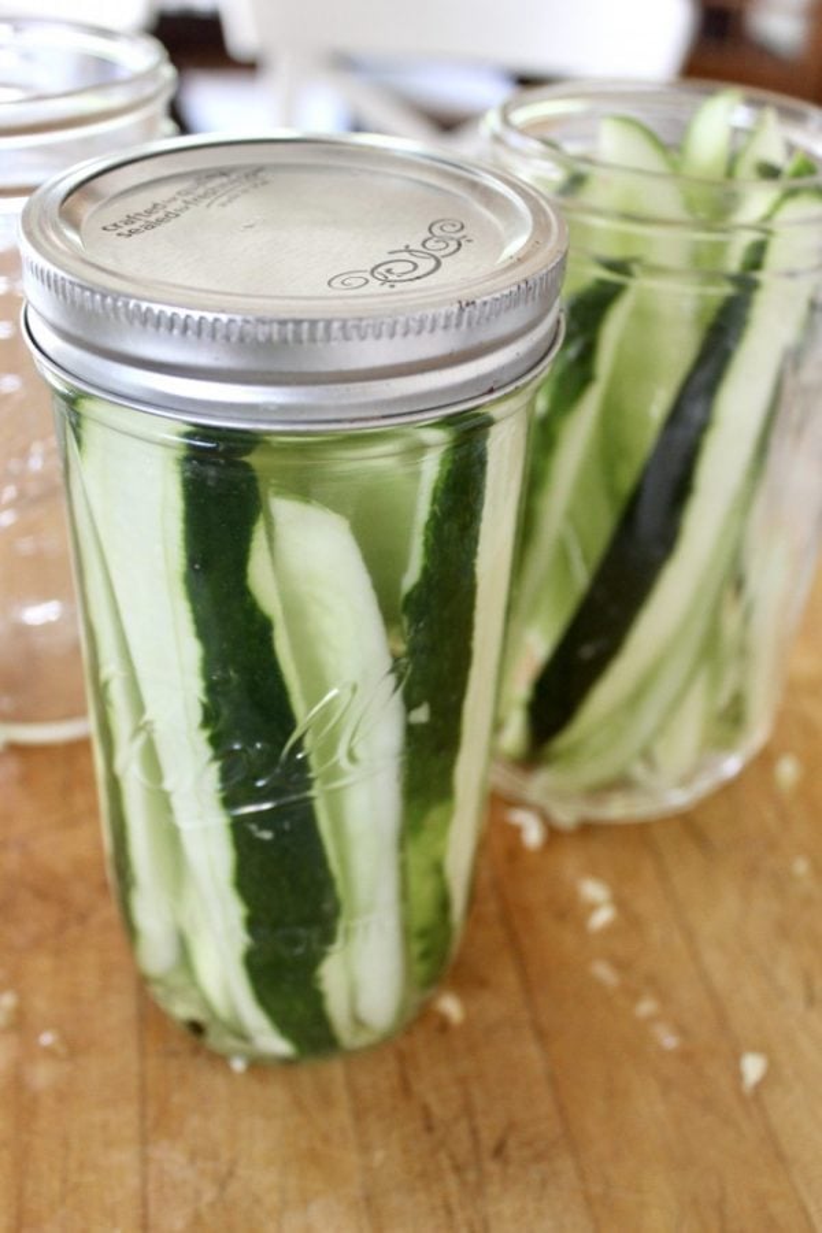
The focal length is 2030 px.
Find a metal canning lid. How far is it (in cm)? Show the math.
Location: (289, 278)
Opposite edges: (26, 274), (556, 282)
Size in pixels = √((556 - 26)² + (282 - 274)²) = 530 px
Real size ≈ 9.1 cm
Depth = focal length × real size / size in pixels = 2030 × 9.1 / 530 = 34.9 cm
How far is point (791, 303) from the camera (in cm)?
45.1
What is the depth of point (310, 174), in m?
0.396
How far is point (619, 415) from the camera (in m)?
0.460
